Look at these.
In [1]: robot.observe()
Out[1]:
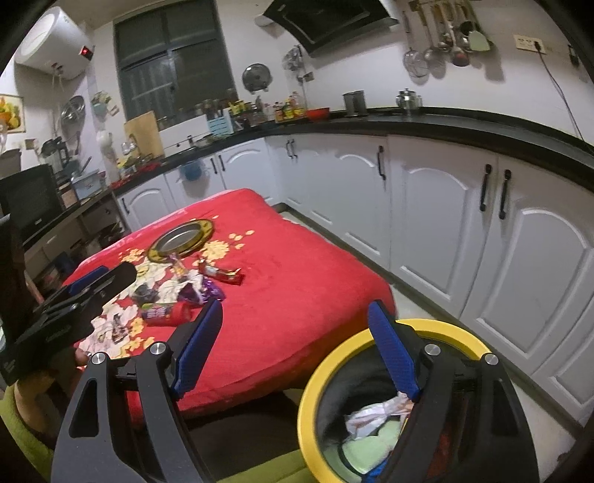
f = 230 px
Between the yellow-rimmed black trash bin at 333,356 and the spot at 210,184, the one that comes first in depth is the yellow-rimmed black trash bin at 333,356.
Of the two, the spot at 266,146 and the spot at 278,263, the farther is the spot at 266,146.
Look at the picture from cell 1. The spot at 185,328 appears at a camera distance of 8.6 centimetres.
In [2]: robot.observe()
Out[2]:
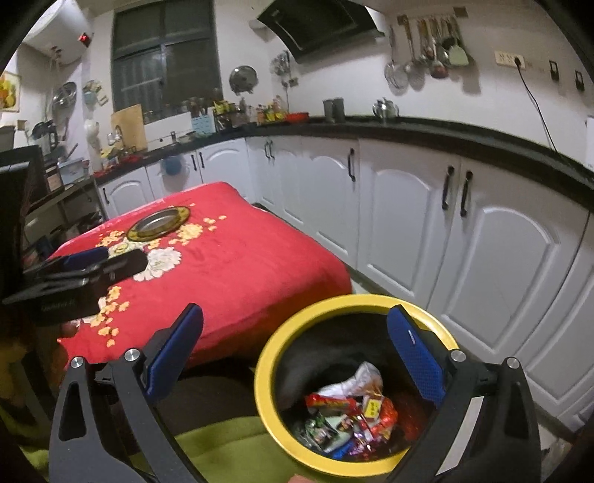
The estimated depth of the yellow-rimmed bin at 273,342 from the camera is 29.5 centimetres.
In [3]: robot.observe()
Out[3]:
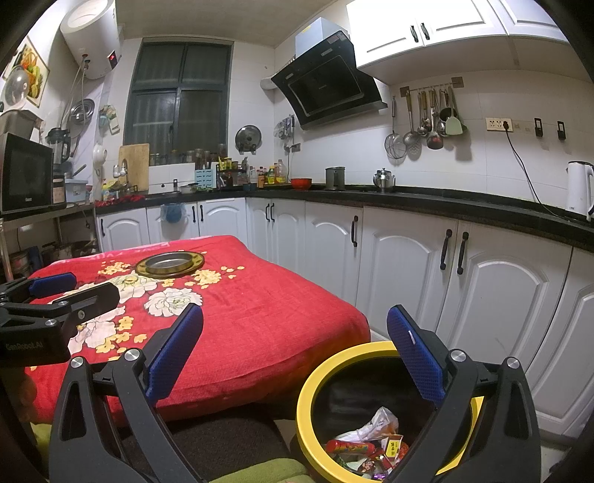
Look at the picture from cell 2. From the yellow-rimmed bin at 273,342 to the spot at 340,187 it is 77.8 centimetres.
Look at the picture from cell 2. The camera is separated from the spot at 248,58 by 176.4 centimetres.
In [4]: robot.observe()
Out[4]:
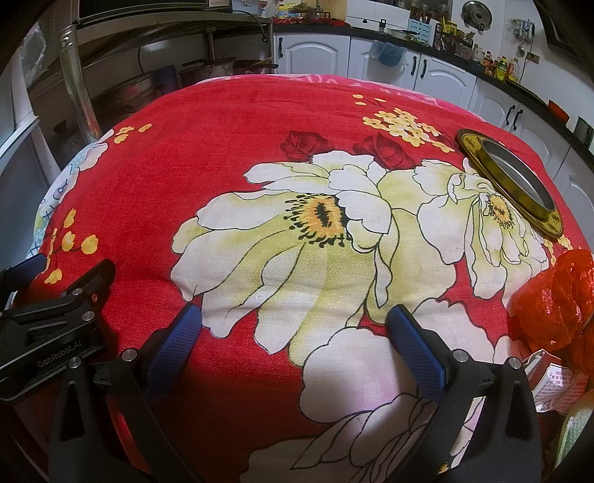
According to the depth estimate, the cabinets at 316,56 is 94.3 centimetres from the camera.
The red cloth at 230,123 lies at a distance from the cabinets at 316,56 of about 119.6 centimetres.
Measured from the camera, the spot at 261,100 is 23.5 centimetres away.
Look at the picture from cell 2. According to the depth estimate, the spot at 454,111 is 76.2 centimetres from the camera.
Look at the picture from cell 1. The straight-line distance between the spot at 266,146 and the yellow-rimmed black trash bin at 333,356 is 169.8 centimetres.
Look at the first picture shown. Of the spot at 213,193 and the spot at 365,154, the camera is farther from the spot at 213,193.
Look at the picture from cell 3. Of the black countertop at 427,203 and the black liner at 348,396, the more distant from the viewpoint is the black countertop.
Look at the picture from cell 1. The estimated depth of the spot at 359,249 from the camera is 113.6 centimetres.
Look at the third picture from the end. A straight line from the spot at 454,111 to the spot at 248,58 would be 207.3 centimetres long.
